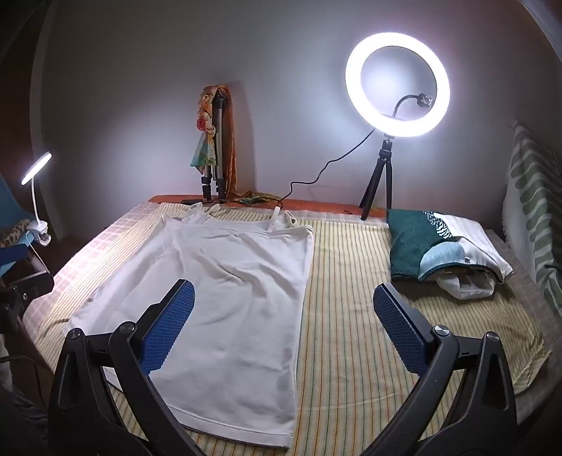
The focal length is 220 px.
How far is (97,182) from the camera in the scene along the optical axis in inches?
29.77

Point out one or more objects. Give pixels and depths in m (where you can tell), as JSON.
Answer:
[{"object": "folded tripod", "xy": [217, 147], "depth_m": 0.541}, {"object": "lit ring light", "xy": [397, 84]}]

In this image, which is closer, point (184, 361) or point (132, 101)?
point (184, 361)

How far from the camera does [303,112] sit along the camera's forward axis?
513 mm

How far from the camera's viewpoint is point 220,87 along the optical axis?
47.3cm

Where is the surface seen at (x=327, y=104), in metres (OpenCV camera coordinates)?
(0.119, -0.301, 0.490)

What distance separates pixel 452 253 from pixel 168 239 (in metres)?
0.58

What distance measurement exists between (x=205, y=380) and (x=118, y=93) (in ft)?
3.06

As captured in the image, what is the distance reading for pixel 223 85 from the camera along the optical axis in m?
0.47

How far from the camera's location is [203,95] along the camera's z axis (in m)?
0.47

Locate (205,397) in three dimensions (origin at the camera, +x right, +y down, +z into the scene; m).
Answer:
(-0.080, 0.189, 0.162)

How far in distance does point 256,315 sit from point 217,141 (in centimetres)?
45.0

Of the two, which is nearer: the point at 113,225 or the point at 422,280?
the point at 422,280

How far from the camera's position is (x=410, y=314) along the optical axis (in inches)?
2.83

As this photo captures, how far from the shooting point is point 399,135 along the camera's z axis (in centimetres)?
43.2

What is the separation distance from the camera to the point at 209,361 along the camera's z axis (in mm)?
205

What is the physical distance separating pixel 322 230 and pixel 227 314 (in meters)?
0.28

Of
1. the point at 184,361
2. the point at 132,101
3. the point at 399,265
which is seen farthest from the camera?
the point at 132,101
